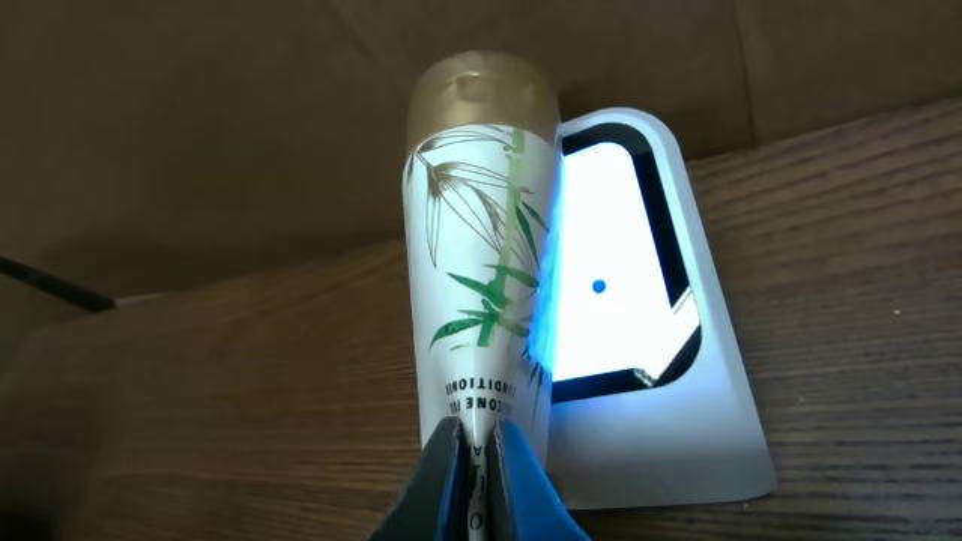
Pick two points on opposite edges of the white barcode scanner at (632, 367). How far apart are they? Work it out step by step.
Actual size ≈ 13.1 cm
Opposite edges: (566, 122), (670, 504)
Size in pixels = √((670 − 566)² + (504 − 122)²) = 396 px
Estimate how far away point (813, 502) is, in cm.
15.6
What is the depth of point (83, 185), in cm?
36.2
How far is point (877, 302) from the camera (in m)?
0.17
